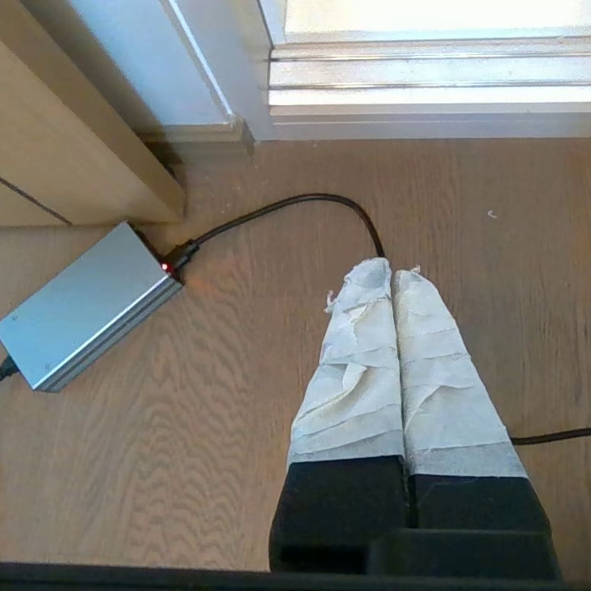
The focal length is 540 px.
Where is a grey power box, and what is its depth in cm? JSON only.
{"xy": [114, 286], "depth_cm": 67.8}
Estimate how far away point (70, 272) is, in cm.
69.6
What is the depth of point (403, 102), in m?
0.687
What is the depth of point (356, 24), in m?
0.711
